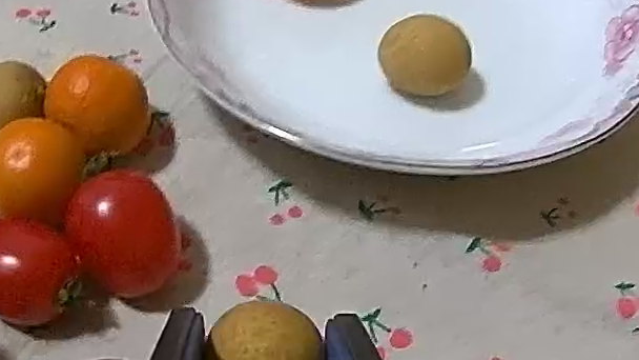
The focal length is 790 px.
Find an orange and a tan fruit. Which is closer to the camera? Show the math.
Orange: at (97, 98), depth: about 23.6 cm
Tan fruit: at (261, 350), depth: about 13.5 cm
Depths: 13.5 < 23.6
Answer: tan fruit
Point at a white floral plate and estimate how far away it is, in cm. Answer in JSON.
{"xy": [553, 3], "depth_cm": 29.2}
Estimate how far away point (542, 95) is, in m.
0.260
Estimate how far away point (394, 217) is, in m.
0.239
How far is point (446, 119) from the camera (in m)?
0.258
